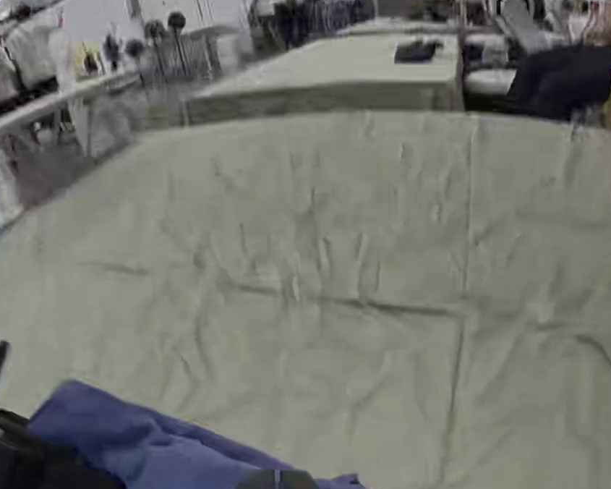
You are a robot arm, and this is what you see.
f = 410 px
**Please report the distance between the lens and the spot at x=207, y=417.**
Estimated at 0.346 m.

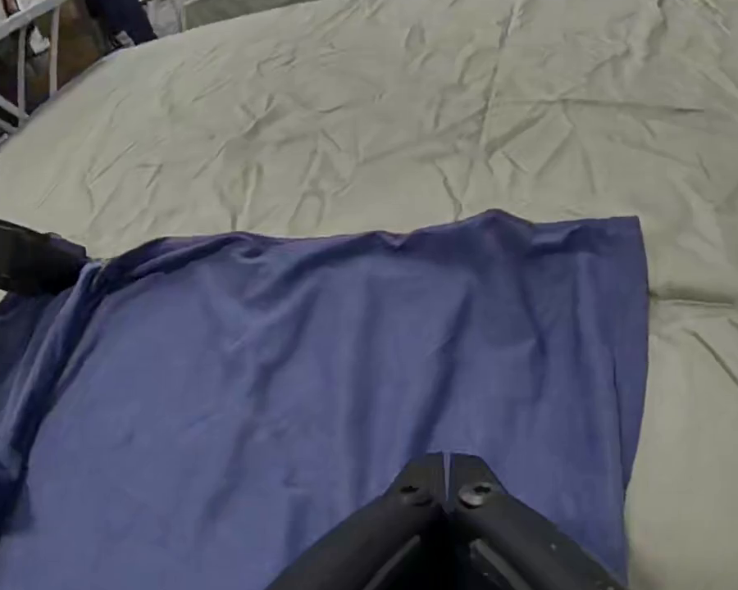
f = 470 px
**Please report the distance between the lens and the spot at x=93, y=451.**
Estimated at 0.252 m.

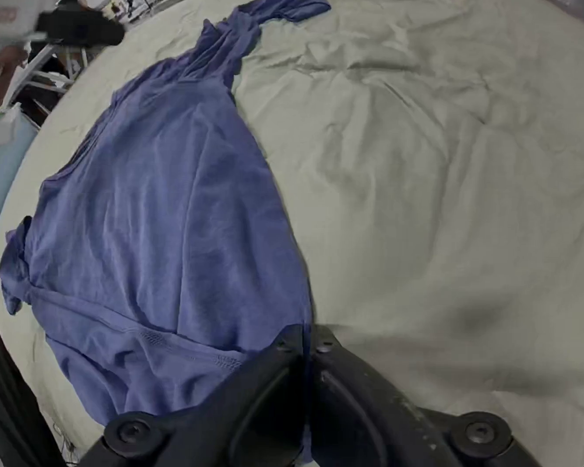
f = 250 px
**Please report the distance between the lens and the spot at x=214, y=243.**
Estimated at 0.157 m.

